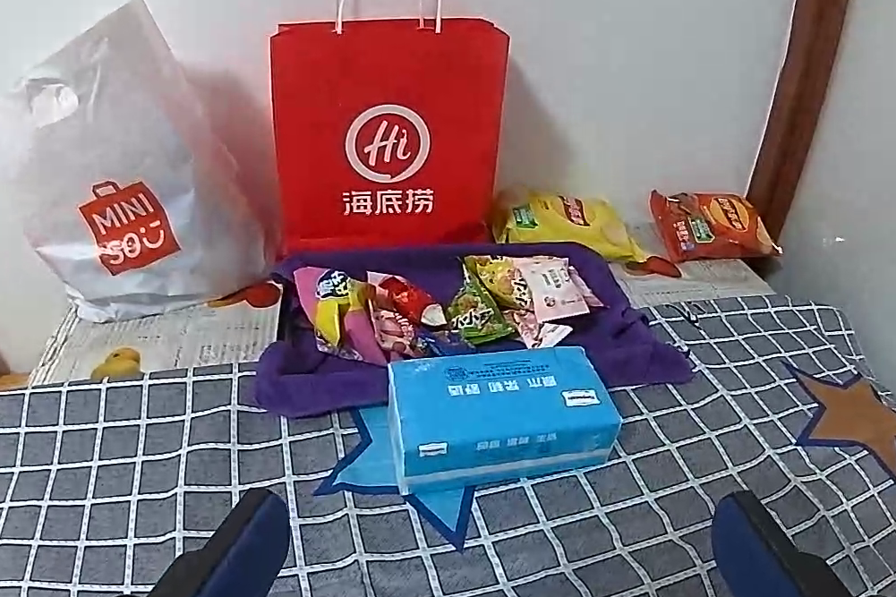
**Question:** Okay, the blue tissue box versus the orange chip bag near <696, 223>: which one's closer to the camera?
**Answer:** blue tissue box

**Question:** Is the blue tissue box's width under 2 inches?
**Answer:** no

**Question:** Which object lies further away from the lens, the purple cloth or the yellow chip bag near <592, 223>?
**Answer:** yellow chip bag

